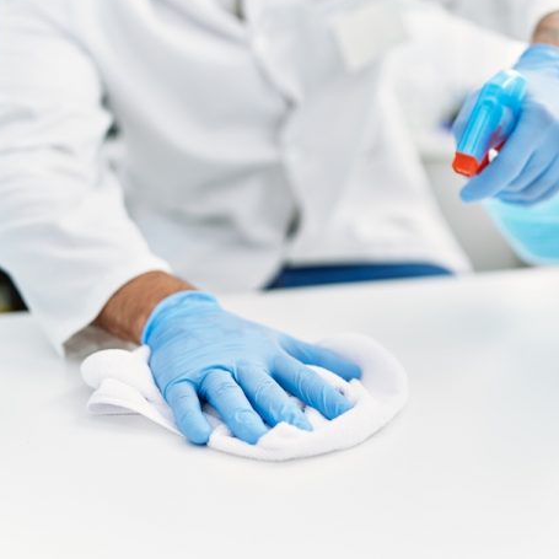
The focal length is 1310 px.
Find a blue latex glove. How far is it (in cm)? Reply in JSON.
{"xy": [236, 370], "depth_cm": 93.7}
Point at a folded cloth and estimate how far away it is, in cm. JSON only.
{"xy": [283, 440], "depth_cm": 86.9}
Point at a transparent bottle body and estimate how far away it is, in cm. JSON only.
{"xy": [551, 225], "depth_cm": 128.5}
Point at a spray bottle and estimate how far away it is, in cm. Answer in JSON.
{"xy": [537, 220], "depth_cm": 128.3}
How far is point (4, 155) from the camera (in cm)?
113.8
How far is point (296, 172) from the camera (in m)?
1.408
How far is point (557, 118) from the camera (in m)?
0.978
